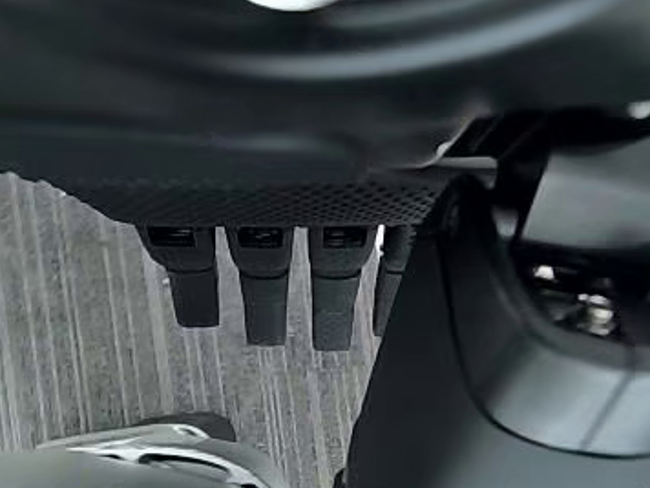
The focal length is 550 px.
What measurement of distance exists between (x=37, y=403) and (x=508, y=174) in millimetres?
579

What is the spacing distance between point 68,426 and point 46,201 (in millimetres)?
228

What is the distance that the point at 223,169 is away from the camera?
71 mm

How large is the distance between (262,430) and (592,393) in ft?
1.856

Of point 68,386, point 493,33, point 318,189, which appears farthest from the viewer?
point 68,386

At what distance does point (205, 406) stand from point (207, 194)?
51.1 cm

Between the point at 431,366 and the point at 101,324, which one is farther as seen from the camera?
the point at 101,324

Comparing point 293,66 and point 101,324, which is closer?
point 293,66

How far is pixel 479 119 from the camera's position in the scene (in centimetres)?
6.5

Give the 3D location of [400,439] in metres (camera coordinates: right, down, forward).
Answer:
(0.010, 0.026, 0.071)

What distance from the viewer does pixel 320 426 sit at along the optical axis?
0.596 m

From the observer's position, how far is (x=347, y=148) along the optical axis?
64 millimetres

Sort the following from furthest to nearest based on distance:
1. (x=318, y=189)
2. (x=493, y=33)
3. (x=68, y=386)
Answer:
1. (x=68, y=386)
2. (x=318, y=189)
3. (x=493, y=33)

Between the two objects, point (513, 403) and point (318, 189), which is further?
point (318, 189)

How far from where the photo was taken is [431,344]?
0.063 metres

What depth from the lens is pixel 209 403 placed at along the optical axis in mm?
568

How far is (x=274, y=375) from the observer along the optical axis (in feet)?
1.944

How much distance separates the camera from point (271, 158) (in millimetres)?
66

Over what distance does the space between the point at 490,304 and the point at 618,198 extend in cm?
1.8

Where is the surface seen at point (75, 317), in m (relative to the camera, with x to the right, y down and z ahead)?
(-0.254, 0.074, 0.553)

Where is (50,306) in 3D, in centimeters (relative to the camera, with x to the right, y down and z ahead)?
(-27.7, 6.3, 54.8)

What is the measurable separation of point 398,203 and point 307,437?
543 millimetres

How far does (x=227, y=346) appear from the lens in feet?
1.924
